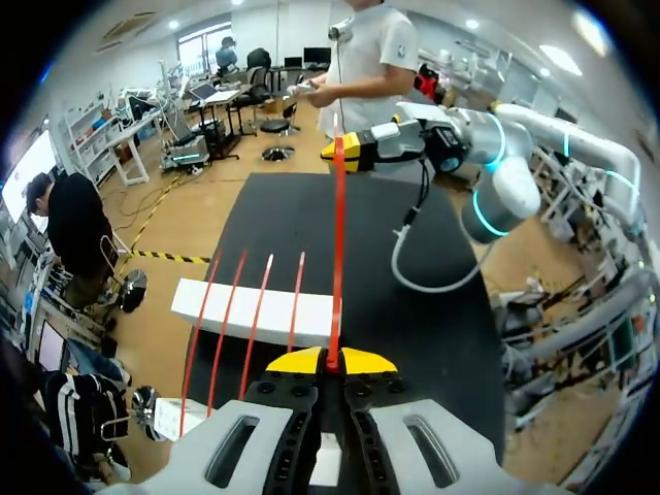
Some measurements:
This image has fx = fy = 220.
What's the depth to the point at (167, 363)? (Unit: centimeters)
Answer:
90.2 cm.
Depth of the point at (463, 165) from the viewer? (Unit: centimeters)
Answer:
190.8 cm.
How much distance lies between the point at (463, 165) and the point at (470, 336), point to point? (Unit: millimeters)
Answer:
2177 mm.
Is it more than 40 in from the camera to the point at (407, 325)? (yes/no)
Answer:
No.
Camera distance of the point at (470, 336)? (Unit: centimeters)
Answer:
39.6 cm.
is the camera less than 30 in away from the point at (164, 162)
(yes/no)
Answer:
No.
